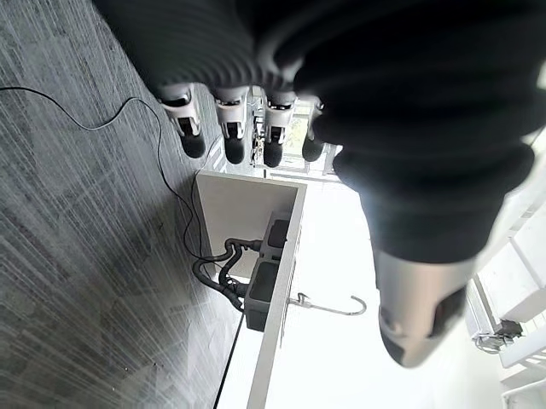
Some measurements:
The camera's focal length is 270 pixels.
What's the depth to point [163, 223]? Round it. Answer: 54 in
I need to know which is nearer the camera, point [294, 90] or point [270, 372]. Answer: point [294, 90]
which one is more distant point [87, 373] or point [27, 210] Answer: point [87, 373]
Give me the depth of point [94, 357]. Round it. Answer: 40 in
